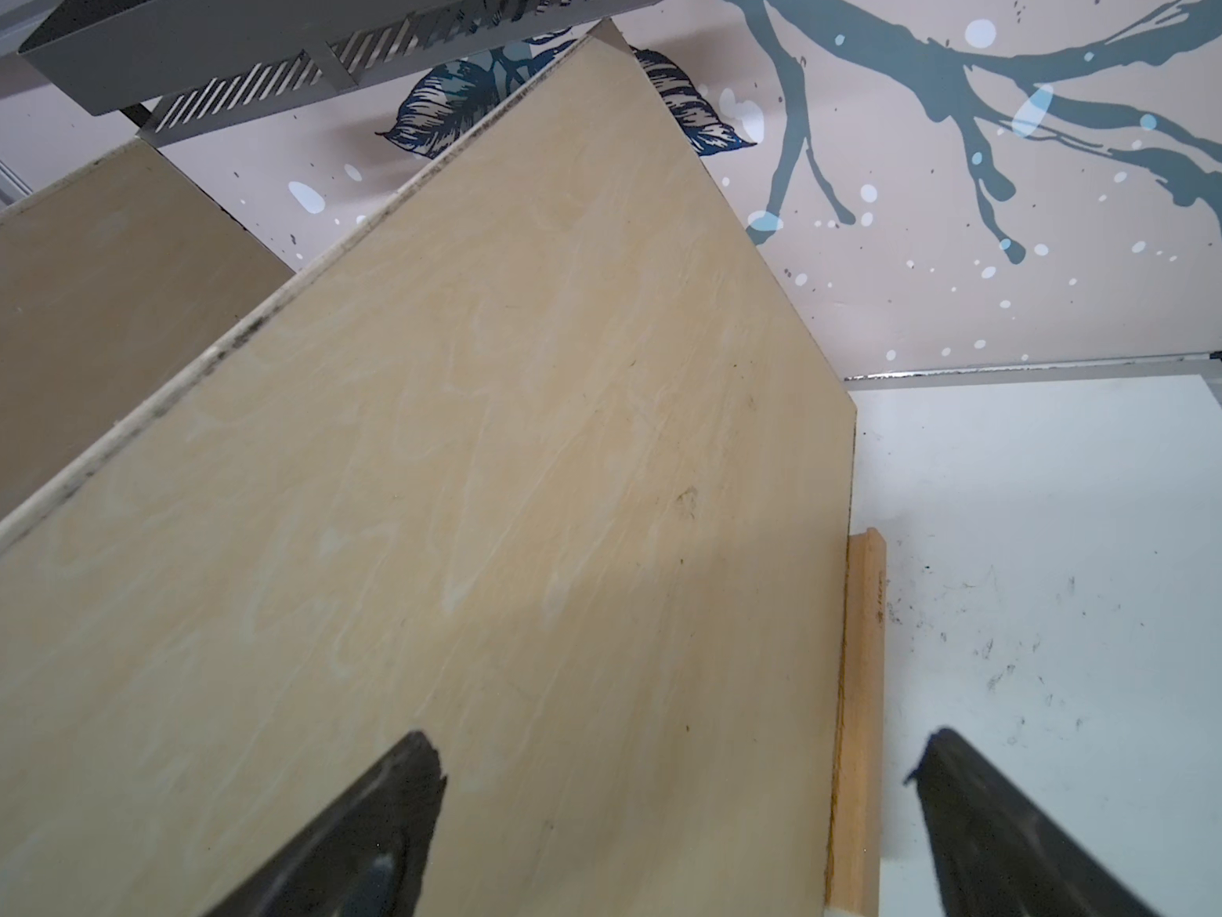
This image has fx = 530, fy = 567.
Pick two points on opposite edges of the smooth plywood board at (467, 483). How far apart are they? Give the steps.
Actual size ≈ 35.3 cm
Edges: (83, 483), (849, 483)
Size in the image = 849 − 83 = 766 px
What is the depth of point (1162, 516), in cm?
36.6
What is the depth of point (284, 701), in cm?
11.2
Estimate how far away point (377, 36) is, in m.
0.271
